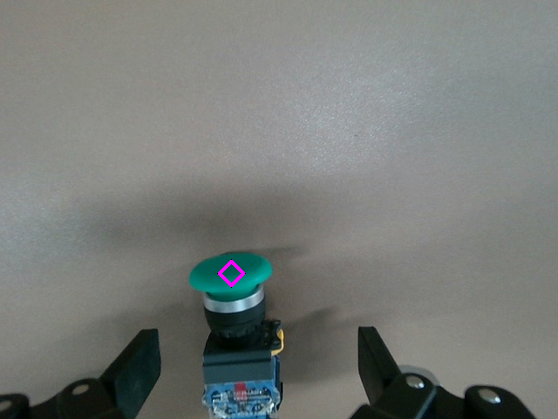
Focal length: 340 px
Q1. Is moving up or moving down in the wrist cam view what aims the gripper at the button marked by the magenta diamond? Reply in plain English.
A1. Shift up.

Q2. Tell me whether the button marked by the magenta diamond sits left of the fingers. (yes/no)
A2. Yes.

